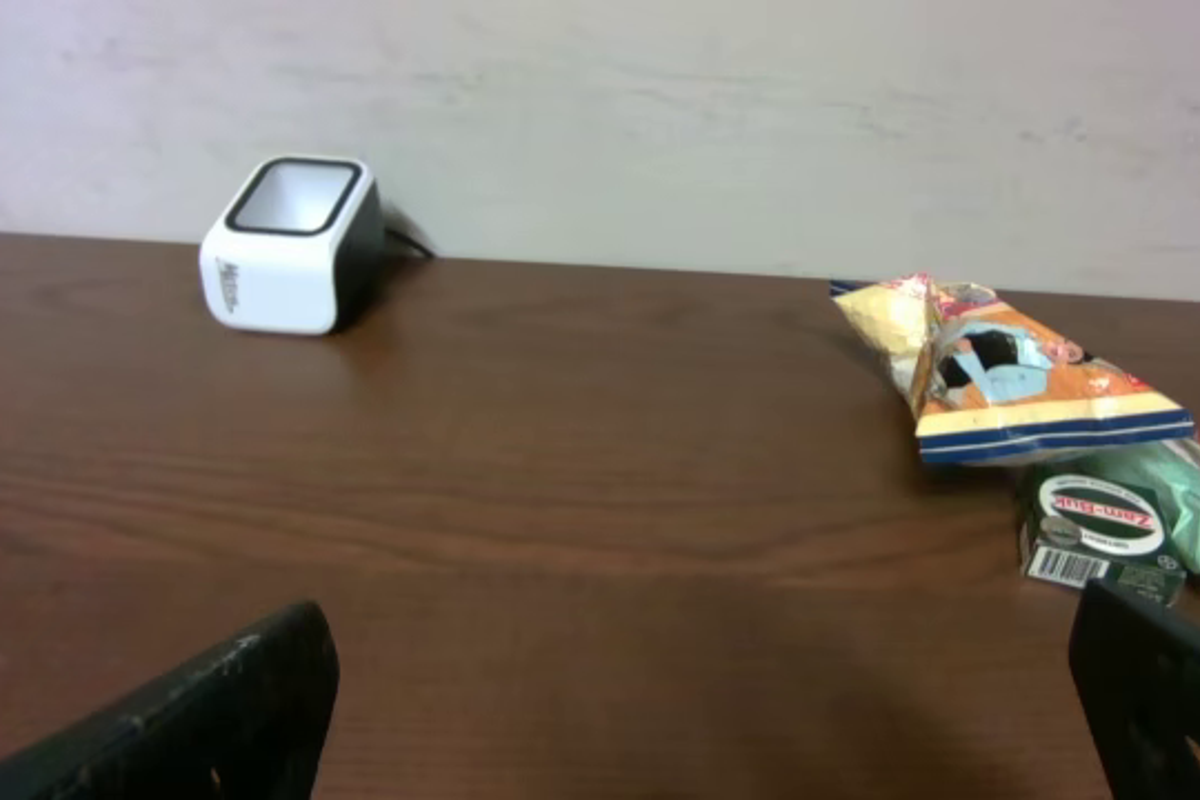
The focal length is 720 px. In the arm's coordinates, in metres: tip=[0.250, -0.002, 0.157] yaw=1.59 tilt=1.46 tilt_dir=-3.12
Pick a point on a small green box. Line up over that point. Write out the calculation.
Small green box: at (1092, 530)
Going straight down, the gripper lands: below the image
Gap right in the image ≈ 0.195 m
Gap up in the image ≈ 0.195 m
Image right, in the arm's axes = (cos(yaw), sin(yaw)) = (cos(1.59), sin(1.59)) = (-0.019, 1.000)
Image up, in the arm's axes = (-sin(yaw), cos(yaw)) = (-1.000, -0.019)
Move = gap right × image right + gap up × image up = 0.195 × (-0.019, 1.000) + 0.195 × (-1.000, -0.019) = (-0.199, 0.191) m
Goal = tip + move = (0.250, -0.002) + (-0.199, 0.191) = (0.051, 0.189) m
Length of the move = √((-0.199)² + 0.191²) = 0.276 m
Lined up already (within 0.02 m)? 0.276 ≥ 0.02, so no
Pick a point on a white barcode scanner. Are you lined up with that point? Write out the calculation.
White barcode scanner: at (292, 245)
Going straight down, the gripper lands: below the image
Gap right in the image ≈ -0.246 m
Gap up in the image ≈ 0.364 m
Image right, in the arm's axes = (cos(yaw), sin(yaw)) = (cos(1.59), sin(1.59)) = (-0.019, 1.000)
Image up, in the arm's axes = (-sin(yaw), cos(yaw)) = (-1.000, -0.019)
Move = gap right × image right + gap up × image up = -0.246 × (-0.019, 1.000) + 0.364 × (-1.000, -0.019) = (-0.359, -0.253) m
Goal = tip + move = (0.250, -0.002) + (-0.359, -0.253) = (-0.109, -0.255) m
Length of the move = √((-0.359)² + (-0.253)²) = 0.439 m
Lined up (within 0.02 m)? 0.439 ≥ 0.02, so no
